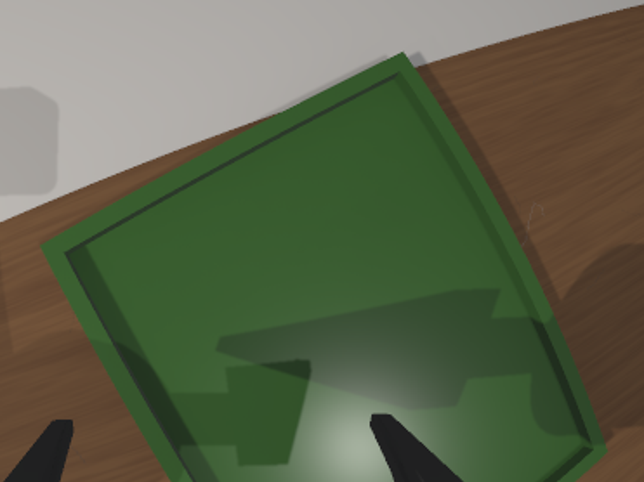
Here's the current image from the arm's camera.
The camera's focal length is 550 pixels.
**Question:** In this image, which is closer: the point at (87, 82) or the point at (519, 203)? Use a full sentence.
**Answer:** Of the point at (87, 82) and the point at (519, 203), the shallower in depth is the point at (87, 82).

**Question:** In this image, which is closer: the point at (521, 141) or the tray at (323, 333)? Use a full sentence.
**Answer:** Of the point at (521, 141) and the tray at (323, 333), the shallower in depth is the tray at (323, 333).

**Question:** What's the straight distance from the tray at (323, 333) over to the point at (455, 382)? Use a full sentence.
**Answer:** The distance from the tray at (323, 333) to the point at (455, 382) is 5.7 cm.

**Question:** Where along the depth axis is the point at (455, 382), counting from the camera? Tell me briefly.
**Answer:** The camera depth at the point at (455, 382) is 20.7 cm.

